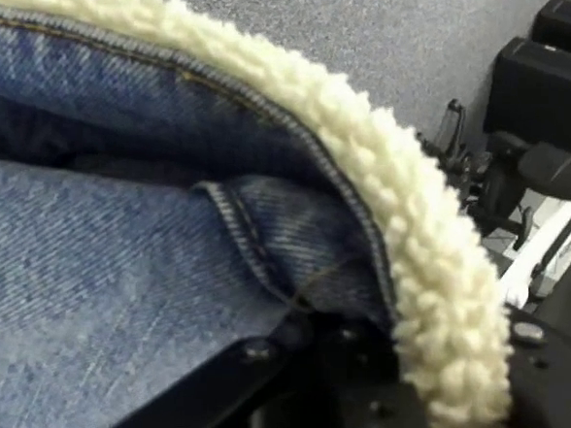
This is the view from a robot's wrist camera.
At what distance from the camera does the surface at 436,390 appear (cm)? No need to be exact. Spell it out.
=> eleven centimetres
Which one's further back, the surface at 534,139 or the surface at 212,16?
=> the surface at 534,139
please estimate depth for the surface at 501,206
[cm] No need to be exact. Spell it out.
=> three hundred forty-six centimetres
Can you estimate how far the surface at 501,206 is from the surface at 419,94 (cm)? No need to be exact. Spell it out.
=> seventy-one centimetres
